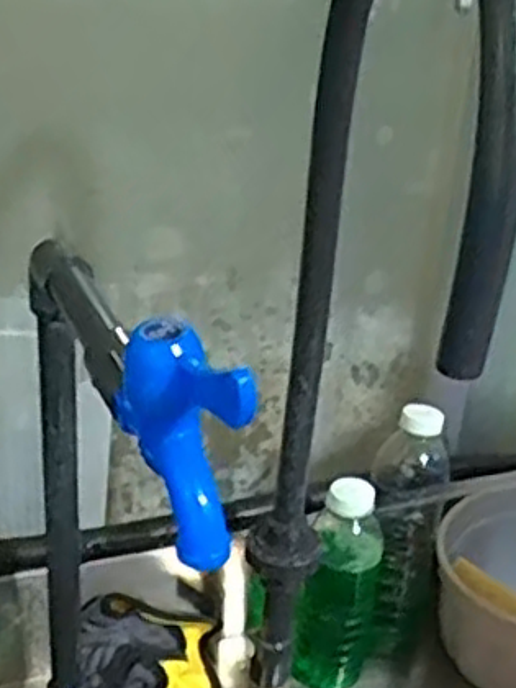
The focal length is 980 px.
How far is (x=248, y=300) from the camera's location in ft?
2.71

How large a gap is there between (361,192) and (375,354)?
0.15 metres

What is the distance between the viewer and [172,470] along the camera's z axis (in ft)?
1.16

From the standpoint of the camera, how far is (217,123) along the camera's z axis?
77.2 centimetres

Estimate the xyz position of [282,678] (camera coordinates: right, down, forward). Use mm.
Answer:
(18, 254, 720)

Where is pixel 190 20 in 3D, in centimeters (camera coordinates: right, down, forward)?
(-4.7, -22.9, 73.7)

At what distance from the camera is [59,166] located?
72.2 cm

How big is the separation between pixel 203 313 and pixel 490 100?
1.598 ft

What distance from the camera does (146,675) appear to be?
695 mm

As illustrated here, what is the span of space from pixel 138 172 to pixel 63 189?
59mm

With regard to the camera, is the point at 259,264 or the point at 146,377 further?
the point at 259,264

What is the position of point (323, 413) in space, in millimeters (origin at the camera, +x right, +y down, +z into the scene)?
(60, 64, 897)

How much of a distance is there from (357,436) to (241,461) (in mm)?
115

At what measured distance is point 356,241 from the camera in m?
0.84

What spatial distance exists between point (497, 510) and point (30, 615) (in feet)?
1.31

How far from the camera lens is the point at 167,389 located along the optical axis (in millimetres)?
344

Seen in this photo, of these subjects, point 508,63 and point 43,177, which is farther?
point 43,177

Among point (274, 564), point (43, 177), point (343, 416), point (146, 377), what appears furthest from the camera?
point (343, 416)

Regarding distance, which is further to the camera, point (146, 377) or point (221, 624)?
point (221, 624)

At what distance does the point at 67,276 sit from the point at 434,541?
1.263ft

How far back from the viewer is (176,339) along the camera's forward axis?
1.143ft

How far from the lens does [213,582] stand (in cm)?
80.2

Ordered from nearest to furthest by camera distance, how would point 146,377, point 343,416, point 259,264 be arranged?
point 146,377, point 259,264, point 343,416
